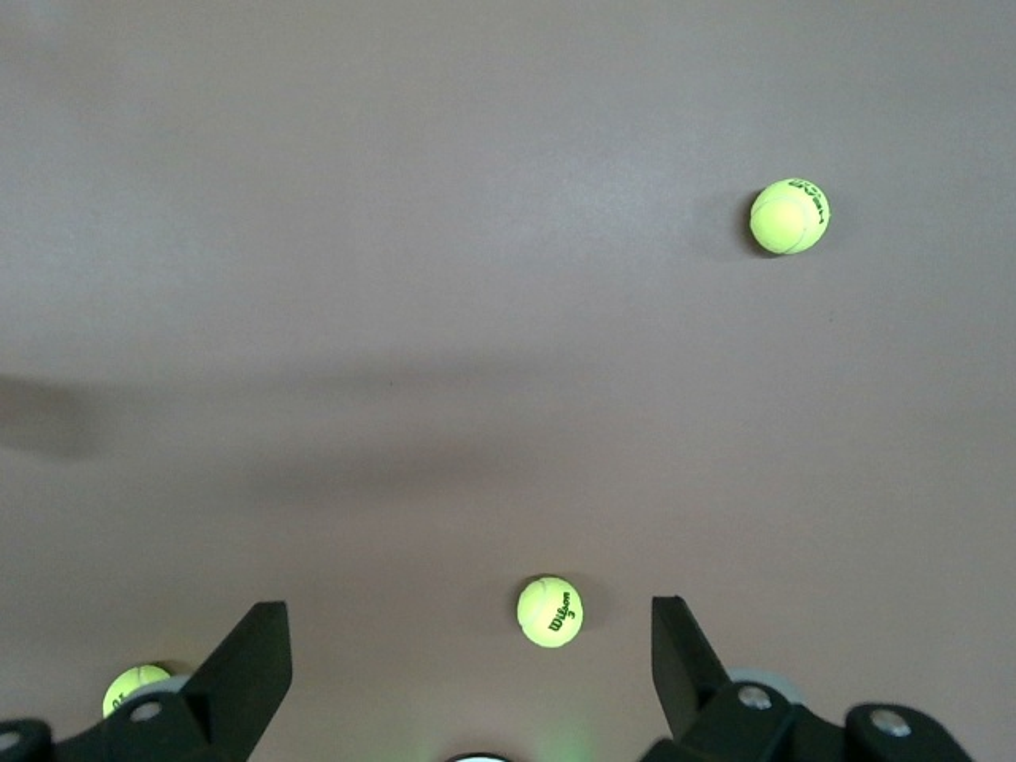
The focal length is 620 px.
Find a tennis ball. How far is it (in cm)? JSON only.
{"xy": [791, 207], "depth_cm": 54.1}
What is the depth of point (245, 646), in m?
0.13
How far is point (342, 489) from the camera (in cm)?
65.6
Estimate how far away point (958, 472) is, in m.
0.64
